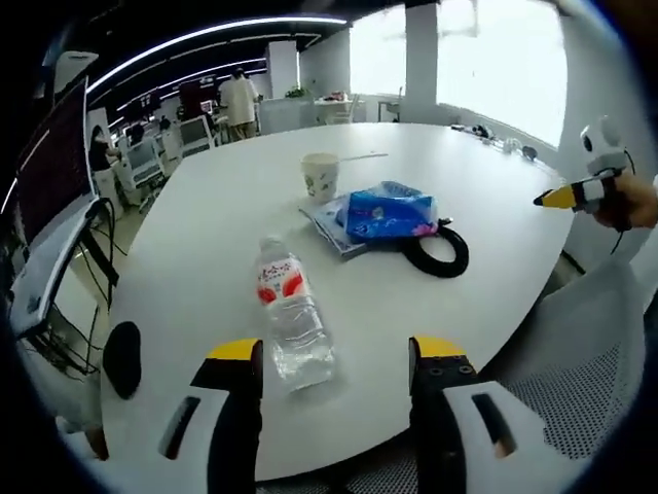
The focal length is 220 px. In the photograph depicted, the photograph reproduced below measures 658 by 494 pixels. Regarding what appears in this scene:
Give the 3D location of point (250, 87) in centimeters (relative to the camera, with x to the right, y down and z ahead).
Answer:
(-106.2, -193.4, 202.5)

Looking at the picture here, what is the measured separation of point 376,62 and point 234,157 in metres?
3.888

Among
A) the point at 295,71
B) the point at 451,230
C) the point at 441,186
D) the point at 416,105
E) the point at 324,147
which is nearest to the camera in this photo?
the point at 451,230

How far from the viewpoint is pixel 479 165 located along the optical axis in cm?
64.7

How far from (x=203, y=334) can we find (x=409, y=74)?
366.0 centimetres

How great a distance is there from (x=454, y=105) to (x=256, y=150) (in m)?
2.688

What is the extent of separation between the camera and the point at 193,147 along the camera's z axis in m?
2.004

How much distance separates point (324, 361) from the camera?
0.163 meters

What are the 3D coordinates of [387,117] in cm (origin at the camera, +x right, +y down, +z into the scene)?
(83.7, -206.5, 305.8)

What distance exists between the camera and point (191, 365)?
16.6 cm

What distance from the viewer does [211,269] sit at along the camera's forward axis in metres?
0.276

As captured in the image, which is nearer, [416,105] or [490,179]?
[490,179]

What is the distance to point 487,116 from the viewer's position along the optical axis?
1.731 metres

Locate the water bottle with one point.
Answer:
[289,314]

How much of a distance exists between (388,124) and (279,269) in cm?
126.0

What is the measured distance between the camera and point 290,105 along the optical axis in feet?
4.817

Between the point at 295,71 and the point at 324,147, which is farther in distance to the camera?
the point at 295,71

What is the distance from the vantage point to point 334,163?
350 mm
